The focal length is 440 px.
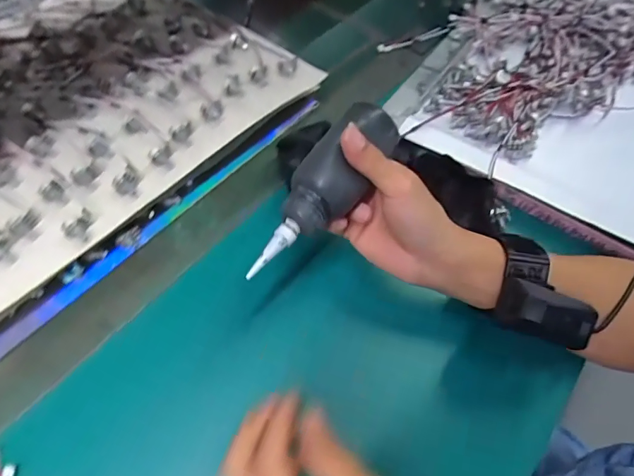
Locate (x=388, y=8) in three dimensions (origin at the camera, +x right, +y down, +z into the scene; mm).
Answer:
(120, -384, 733)

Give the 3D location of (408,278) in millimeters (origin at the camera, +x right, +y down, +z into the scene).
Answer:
(69, 30, 329)

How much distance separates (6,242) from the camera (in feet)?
1.132

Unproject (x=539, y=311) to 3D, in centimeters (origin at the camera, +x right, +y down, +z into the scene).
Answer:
(13.8, 4.6, 27.3)

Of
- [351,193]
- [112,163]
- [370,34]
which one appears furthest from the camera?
[370,34]

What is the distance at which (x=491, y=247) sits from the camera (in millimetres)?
318

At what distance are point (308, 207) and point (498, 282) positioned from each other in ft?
0.484

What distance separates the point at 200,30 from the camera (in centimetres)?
49.9

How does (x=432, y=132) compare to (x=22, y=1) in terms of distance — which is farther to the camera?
(x=22, y=1)

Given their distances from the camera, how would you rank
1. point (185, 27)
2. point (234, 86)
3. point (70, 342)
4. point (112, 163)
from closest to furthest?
point (70, 342), point (112, 163), point (234, 86), point (185, 27)

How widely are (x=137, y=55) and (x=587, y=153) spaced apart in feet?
1.717

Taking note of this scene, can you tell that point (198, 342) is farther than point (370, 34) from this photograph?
No

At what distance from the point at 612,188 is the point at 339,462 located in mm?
528

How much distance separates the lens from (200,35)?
1.626 ft

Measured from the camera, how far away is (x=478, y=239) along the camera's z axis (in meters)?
0.319

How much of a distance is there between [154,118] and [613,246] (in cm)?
43.9

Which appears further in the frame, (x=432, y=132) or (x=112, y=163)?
(x=432, y=132)

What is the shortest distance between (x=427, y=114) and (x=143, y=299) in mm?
347

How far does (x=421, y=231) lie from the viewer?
309 millimetres

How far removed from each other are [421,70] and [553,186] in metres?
0.229

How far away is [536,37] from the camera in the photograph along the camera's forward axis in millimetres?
538

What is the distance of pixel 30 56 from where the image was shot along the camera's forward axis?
1.436ft

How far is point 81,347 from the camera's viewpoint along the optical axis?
341 mm
